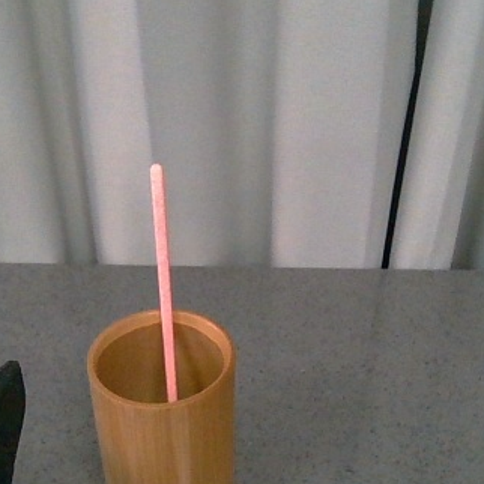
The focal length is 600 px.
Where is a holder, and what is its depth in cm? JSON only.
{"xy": [164, 465], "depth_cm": 31.8}
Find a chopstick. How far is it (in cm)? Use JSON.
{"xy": [161, 275], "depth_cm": 35.2}
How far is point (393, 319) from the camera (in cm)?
56.7
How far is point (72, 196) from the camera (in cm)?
66.0
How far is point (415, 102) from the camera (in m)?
0.57
